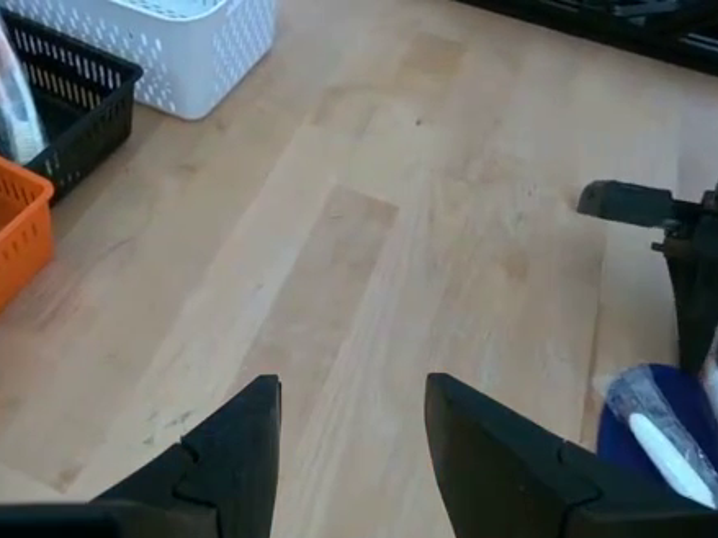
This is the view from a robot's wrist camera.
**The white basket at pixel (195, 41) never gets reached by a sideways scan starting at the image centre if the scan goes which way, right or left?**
right

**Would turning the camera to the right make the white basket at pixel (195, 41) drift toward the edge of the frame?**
yes

